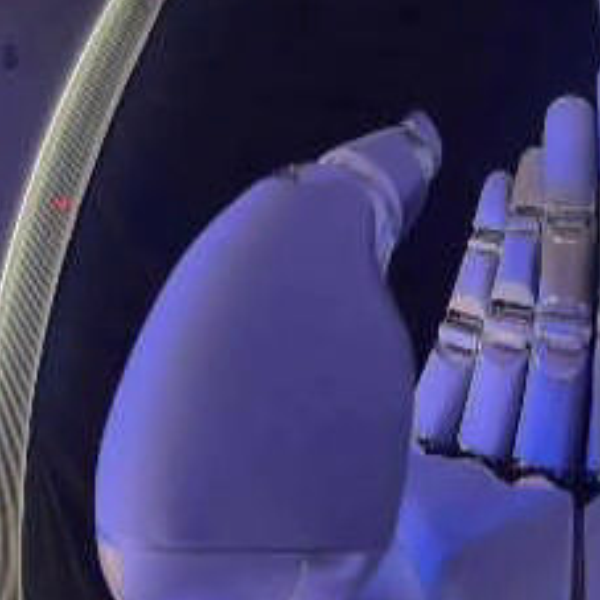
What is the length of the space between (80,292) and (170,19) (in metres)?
1.049

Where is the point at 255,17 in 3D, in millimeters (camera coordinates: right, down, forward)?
(-199, -802, 1130)

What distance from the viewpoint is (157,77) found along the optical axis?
1.376 metres

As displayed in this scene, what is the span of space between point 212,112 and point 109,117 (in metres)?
0.751

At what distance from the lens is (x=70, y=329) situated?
139.0cm

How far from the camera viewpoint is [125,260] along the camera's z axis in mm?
1247

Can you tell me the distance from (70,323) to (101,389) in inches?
13.47

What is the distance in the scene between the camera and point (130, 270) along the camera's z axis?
1.223 metres

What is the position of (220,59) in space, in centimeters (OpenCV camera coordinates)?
(-31.7, -68.2, 117.7)

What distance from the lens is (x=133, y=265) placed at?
1221 millimetres

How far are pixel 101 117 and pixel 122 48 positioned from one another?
11.75 inches

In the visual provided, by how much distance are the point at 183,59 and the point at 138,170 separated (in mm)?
401

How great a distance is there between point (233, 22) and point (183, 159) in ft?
1.539

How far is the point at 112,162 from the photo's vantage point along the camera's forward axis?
1.422 metres

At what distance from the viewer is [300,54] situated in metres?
0.983

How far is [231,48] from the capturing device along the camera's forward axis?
1.159 meters

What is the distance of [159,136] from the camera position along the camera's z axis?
1.271 metres

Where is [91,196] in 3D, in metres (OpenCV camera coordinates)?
(-0.951, -0.335, 1.464)
